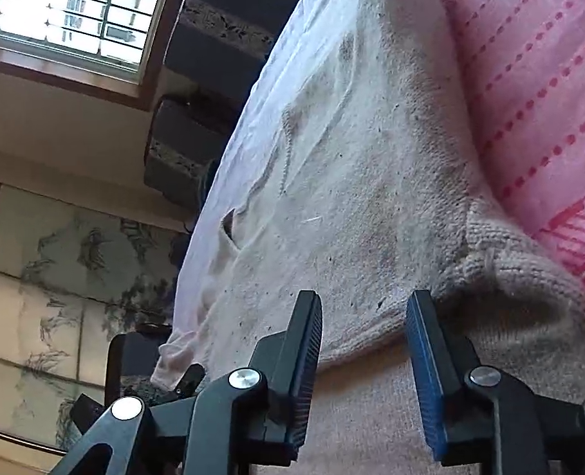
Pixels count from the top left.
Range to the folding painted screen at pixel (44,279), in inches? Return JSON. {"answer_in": 75.9}
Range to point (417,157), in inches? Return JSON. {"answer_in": 4.9}
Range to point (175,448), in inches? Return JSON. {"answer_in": 2.9}
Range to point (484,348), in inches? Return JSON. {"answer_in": 3.8}
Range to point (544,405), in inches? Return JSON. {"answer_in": 2.6}
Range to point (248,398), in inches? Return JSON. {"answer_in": 3.1}
